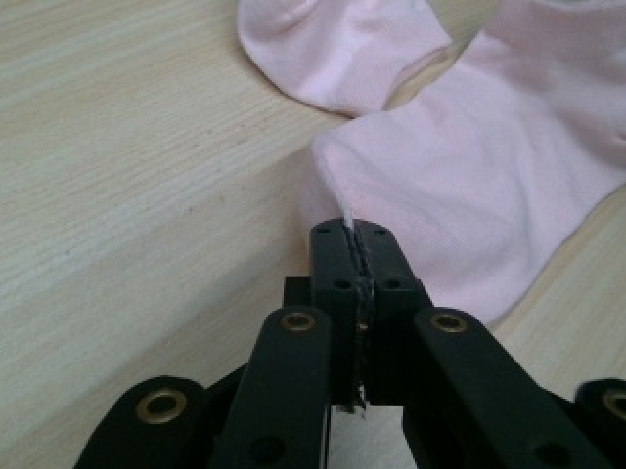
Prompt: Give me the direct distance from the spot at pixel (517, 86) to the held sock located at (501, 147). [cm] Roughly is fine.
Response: Looks like 4 cm.

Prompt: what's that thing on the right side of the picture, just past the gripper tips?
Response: it's a light pink sock.

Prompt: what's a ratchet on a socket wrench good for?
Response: it lets you keep turning a fastener one way without taking the wrench off and resetting it each time.

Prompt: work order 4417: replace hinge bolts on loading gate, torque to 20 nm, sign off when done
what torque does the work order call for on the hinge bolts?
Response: the work order calls for 20 nm.

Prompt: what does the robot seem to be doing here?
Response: it seems to be gripping a piece of clothing by its edge, maybe to pick it up or move it.

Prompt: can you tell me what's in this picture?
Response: a black gripper is pinching the edge of a pale pink sock on a light wood-grain surface, with another pink sock lying behind it.

